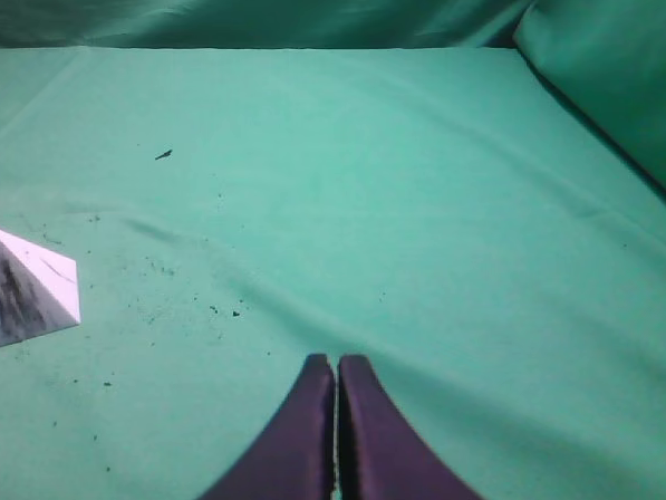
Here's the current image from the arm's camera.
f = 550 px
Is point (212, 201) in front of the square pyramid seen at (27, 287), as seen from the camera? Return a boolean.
false
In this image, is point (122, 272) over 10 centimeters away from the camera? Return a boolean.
true
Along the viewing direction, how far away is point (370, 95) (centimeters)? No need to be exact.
~53 centimeters
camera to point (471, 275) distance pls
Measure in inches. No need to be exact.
~13 inches
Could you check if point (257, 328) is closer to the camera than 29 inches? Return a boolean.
true
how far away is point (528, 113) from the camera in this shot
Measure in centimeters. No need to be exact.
~49 centimeters
